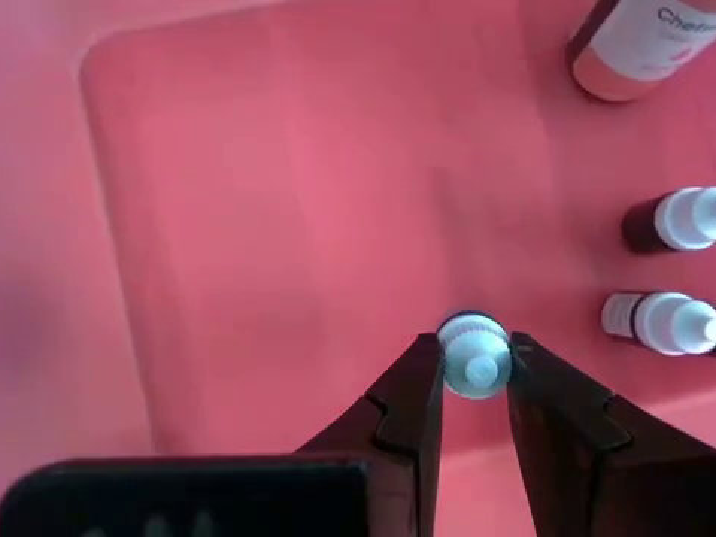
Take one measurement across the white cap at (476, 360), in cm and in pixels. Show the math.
Real size ≈ 1.9 cm
Edge pixels: (469, 314), (482, 396)
Size in the image = √((482 − 469)² + (396 − 314)²) = 83 px
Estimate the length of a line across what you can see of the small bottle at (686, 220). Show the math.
Real size ≈ 1.8 cm
Edge pixels: (684, 188), (688, 249)
Size in the image = √((688 − 684)² + (249 − 188)²) = 61 px
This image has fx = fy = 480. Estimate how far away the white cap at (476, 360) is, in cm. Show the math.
Distance from the camera = focal length × real size ÷ size in the image = 480 × 1.9 ÷ 83 = 11.0 cm
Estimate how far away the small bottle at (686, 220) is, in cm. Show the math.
Distance from the camera = focal length × real size ÷ size in the image = 480 × 1.8 ÷ 61 = 14.2 cm
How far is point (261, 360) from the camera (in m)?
0.166
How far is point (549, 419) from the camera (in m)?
0.074
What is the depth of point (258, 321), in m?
0.166
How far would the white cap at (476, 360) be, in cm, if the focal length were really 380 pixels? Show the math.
Distance from the camera = focal length × real size ÷ size in the image = 380 × 1.9 ÷ 83 = 8.7 cm
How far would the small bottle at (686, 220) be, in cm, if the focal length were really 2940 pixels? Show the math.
Distance from the camera = focal length × real size ÷ size in the image = 2940 × 1.8 ÷ 61 = 86.8 cm
